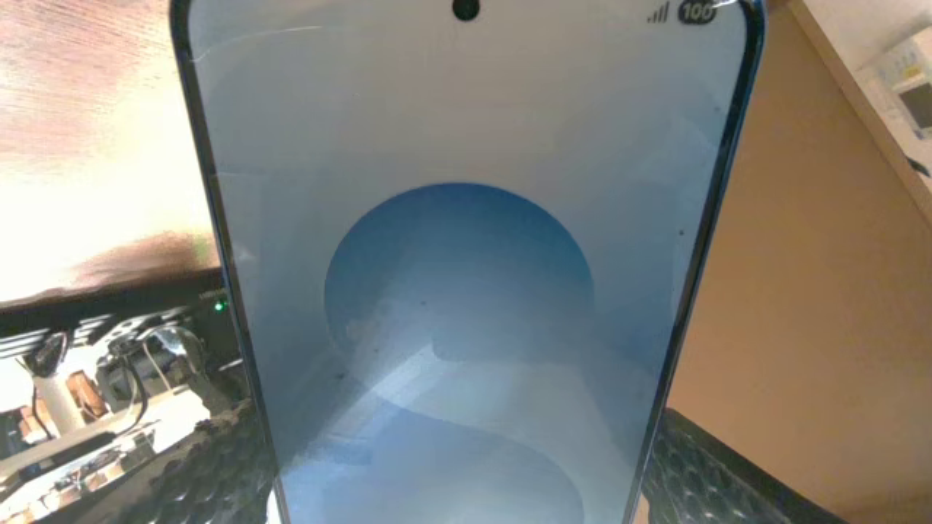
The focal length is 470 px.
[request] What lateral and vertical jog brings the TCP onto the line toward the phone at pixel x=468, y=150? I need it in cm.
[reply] right: 0.1cm and up: 5.7cm
